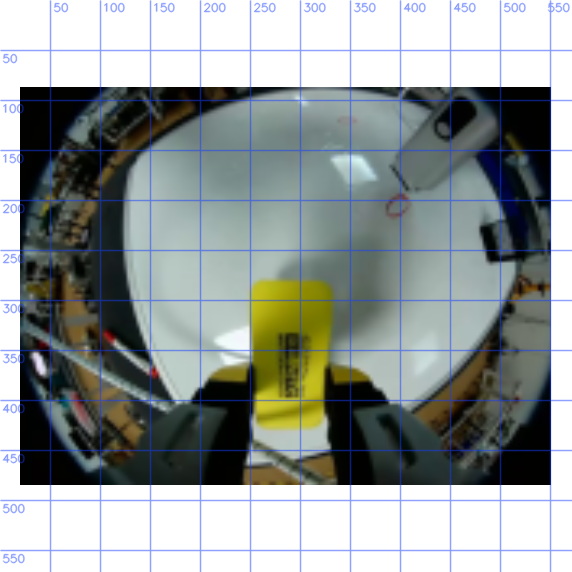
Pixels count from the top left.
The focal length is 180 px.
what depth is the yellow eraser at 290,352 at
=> Approximately 0.095 meters
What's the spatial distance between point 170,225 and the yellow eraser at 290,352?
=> Approximately 0.196 meters
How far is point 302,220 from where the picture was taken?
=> Approximately 0.163 meters
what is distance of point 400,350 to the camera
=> Approximately 0.159 meters
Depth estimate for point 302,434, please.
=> Approximately 0.159 meters
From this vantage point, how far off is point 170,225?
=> Approximately 0.165 meters
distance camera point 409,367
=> Approximately 0.159 meters
